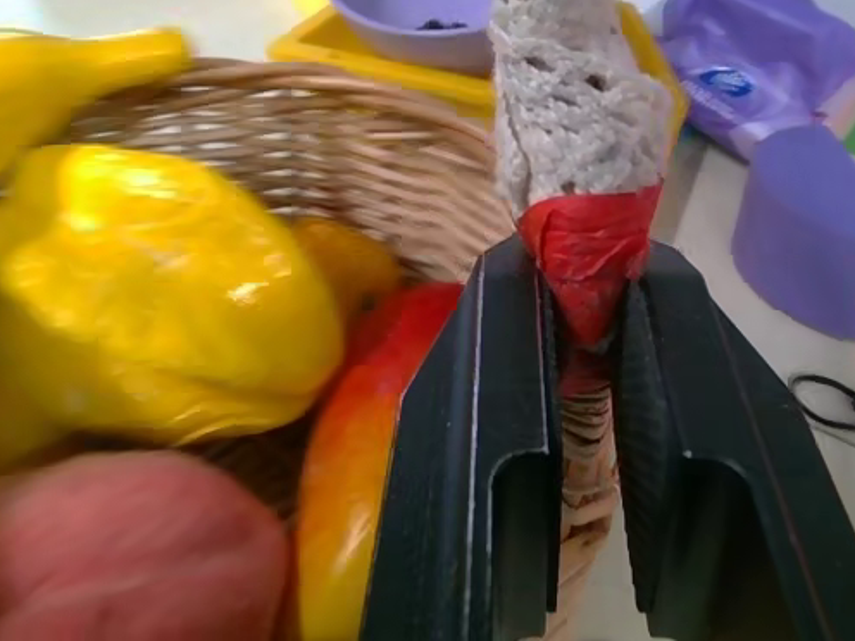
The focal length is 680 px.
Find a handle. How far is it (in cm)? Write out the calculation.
Location: (564, 40)
Edges: (496, 86), (639, 68)
Apparent size = √((639 - 496)² + (86 - 68)²) = 144 px
True size ≈ 1.7 cm
Distance = focal length · true size / apparent size = 680 · 1.7 / 144 = 8.0 cm
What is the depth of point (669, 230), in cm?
34.8
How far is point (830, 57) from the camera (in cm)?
37.1
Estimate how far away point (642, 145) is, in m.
0.073
